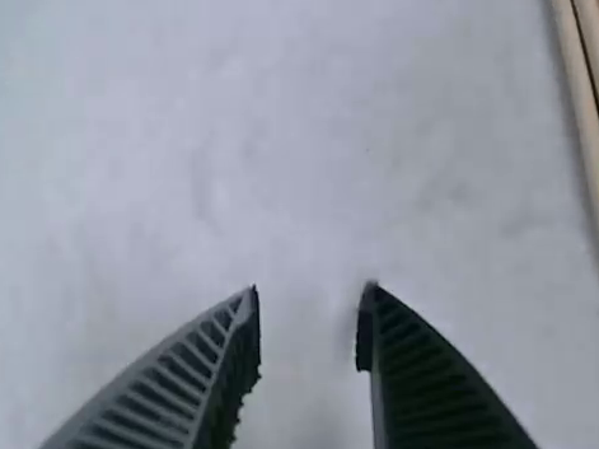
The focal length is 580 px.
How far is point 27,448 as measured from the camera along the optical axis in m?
0.172

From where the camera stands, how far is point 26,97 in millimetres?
201

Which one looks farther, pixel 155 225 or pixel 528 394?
pixel 155 225

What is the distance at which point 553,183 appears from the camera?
0.150m

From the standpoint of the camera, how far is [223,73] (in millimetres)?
184

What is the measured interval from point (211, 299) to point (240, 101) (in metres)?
0.062

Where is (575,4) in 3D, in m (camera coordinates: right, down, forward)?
(0.075, -0.060, 0.159)

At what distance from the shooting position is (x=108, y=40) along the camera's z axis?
0.653ft

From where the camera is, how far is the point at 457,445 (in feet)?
0.295

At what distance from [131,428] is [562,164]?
4.69 inches

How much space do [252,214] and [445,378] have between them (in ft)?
0.270

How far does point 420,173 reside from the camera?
0.159m

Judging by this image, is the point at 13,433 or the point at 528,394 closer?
the point at 528,394

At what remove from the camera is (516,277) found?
14.7cm

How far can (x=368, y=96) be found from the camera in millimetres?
168

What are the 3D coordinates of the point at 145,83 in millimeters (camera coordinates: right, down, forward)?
(-52, -47, 190)

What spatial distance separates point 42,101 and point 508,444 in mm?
180

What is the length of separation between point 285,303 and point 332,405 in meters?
0.029

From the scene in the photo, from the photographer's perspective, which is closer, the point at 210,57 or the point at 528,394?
the point at 528,394

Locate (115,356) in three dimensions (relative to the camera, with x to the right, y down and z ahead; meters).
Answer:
(-0.054, 0.039, 0.170)

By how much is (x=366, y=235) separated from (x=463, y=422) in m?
0.072
